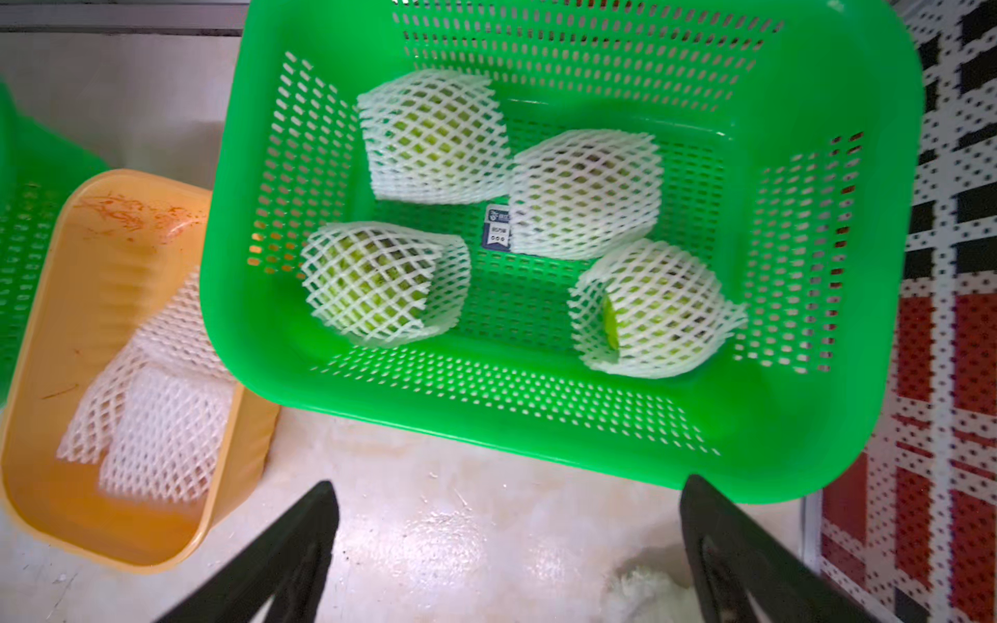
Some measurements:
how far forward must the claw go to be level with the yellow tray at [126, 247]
20.7 cm

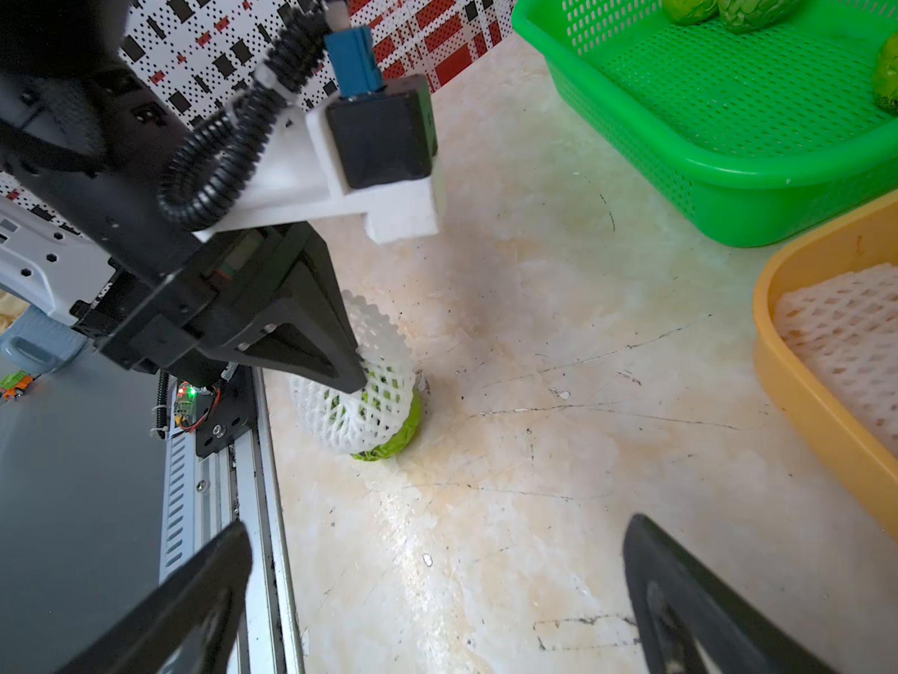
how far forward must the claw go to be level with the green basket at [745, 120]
30.1 cm

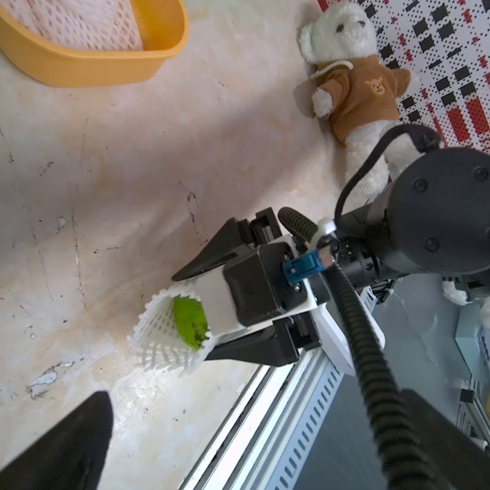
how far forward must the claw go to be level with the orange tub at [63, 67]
20.4 cm

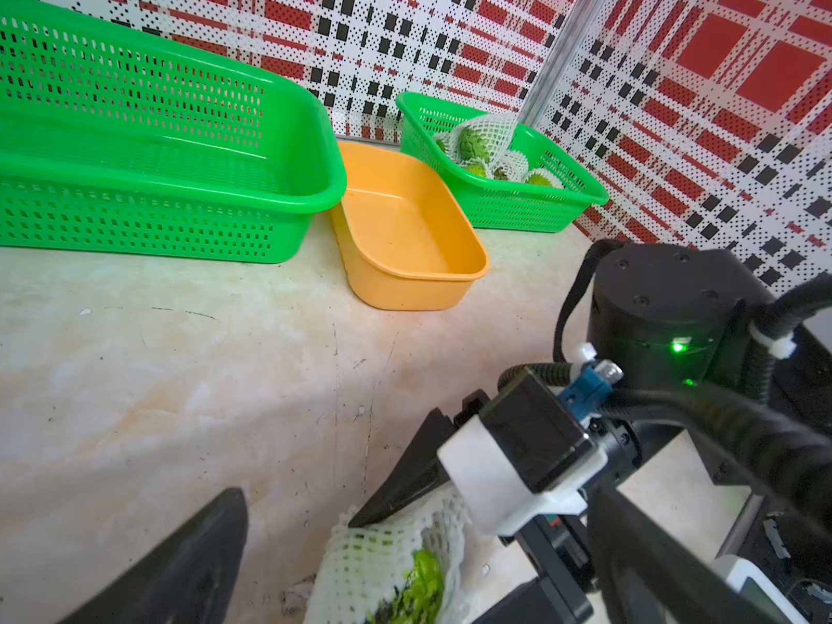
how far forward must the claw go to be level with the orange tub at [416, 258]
37.5 cm

